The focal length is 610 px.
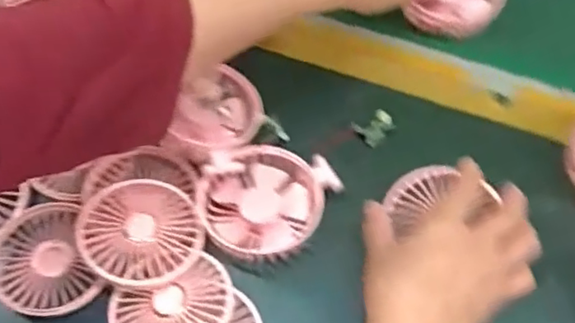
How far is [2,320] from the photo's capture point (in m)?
0.55

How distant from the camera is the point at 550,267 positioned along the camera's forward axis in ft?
1.52

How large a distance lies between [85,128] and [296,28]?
0.23 m

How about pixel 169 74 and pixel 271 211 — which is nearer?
pixel 169 74

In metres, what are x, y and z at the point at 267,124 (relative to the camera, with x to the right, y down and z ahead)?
(-0.017, -0.029, 0.495)

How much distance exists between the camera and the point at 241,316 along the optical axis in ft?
1.39

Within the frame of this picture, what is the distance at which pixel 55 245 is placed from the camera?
454 millimetres

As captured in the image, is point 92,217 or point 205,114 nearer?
point 92,217

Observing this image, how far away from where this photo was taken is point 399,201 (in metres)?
0.46

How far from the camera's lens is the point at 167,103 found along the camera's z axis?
39.7cm

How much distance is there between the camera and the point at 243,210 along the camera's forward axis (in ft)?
1.50

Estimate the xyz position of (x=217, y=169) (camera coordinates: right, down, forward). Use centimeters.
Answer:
(-5.2, 0.6, 44.5)

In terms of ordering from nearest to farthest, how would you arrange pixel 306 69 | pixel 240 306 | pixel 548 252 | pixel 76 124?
pixel 76 124
pixel 240 306
pixel 548 252
pixel 306 69

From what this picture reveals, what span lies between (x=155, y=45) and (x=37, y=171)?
107mm

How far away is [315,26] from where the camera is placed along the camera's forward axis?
21.32 inches

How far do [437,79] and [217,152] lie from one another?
20.5cm

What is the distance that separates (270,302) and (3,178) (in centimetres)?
25.4

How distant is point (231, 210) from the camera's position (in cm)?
45.8

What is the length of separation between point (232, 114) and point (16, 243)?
0.645 feet

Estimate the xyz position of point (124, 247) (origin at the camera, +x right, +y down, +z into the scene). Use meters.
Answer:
(-0.115, 0.061, 0.423)

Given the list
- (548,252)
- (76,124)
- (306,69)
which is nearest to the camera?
(76,124)

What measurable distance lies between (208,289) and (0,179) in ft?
0.52
